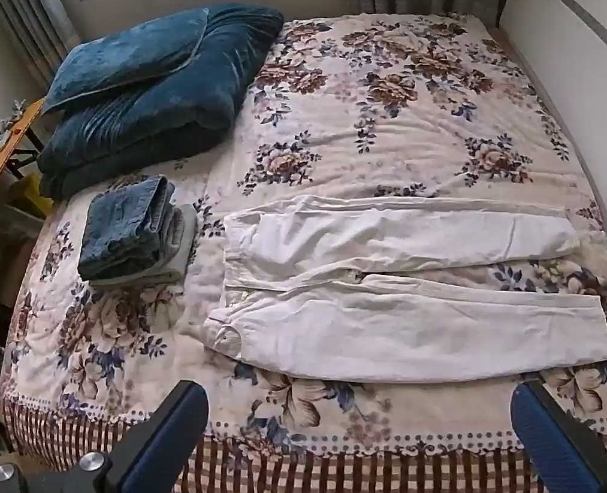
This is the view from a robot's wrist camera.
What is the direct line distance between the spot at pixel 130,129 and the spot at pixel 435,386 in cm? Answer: My estimate is 112.5cm.
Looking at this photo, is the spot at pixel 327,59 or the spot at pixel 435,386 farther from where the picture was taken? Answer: That would be the spot at pixel 327,59.
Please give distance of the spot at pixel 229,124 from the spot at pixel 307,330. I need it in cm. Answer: My estimate is 69.9cm.
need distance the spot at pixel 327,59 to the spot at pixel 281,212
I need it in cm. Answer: The distance is about 70.9cm.
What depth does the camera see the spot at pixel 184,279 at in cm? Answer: Roughly 86.3cm from the viewpoint.
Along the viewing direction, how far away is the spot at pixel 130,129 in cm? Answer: Maybe 105.3cm.
